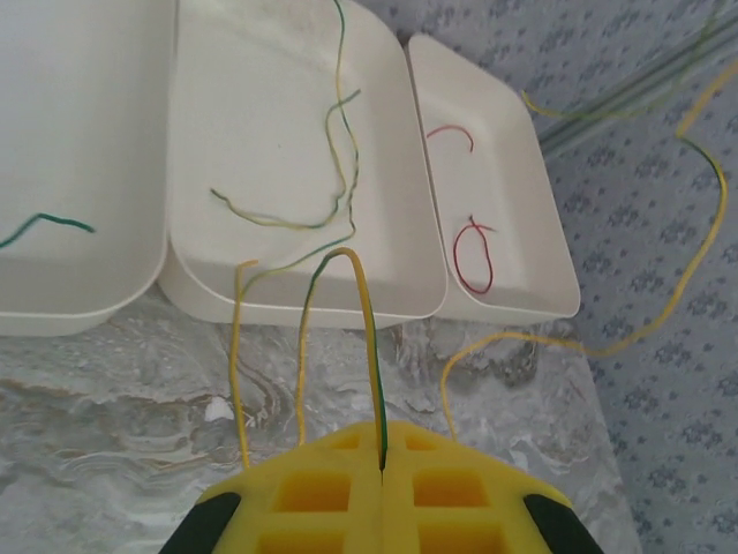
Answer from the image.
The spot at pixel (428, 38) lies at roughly 568 mm from the camera.
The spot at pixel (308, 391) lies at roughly 389 mm from the camera.
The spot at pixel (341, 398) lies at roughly 407 mm from the camera.
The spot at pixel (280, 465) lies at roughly 72 mm from the camera.
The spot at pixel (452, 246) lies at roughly 578 mm from the camera.
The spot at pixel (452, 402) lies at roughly 490 mm from the camera.
